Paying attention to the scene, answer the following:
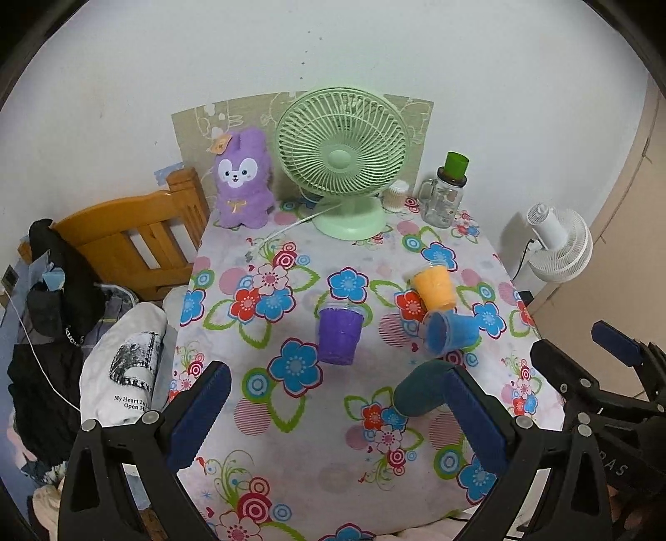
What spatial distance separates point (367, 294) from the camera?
0.474 meters

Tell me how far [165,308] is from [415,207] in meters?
0.771

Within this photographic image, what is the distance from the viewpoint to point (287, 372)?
38.1 cm

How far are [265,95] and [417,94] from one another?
343 mm

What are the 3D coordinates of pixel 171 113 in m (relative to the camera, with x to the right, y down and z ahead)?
(-0.372, -0.400, 0.384)

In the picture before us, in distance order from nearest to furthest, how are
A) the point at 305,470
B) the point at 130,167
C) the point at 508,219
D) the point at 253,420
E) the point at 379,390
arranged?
the point at 305,470 → the point at 253,420 → the point at 379,390 → the point at 130,167 → the point at 508,219

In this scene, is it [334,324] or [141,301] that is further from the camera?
[141,301]

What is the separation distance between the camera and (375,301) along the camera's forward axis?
1.524ft

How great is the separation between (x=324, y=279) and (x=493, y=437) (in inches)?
17.40

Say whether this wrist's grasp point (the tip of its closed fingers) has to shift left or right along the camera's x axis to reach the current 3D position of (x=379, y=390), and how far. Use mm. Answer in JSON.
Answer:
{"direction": "right", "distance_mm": 68}

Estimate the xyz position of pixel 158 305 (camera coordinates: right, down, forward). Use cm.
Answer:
(-55.9, 4.9, 66.9)

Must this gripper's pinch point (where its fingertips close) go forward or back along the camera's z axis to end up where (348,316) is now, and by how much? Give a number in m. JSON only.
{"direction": "forward", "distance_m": 0.235}

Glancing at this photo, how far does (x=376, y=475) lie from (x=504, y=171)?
2.840ft

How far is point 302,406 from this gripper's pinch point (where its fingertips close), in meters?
0.264

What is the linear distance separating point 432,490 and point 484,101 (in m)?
0.835

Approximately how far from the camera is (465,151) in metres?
0.568

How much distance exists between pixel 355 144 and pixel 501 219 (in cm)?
75.1

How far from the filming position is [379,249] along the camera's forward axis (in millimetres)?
545

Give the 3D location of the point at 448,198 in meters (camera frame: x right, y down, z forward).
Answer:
(0.262, -0.213, 0.527)

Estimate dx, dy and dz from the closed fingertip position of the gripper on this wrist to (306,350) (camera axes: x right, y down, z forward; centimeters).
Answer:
(-4.6, 6.3, 27.5)

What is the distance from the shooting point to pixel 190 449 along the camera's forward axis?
6.6 centimetres

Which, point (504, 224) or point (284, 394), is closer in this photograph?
point (284, 394)

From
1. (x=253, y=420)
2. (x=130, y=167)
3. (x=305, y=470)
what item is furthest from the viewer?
(x=130, y=167)

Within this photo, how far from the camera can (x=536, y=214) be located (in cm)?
61.8

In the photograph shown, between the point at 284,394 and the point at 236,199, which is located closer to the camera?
the point at 284,394

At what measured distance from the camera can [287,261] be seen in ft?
1.691

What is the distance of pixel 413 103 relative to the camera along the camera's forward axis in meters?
0.461
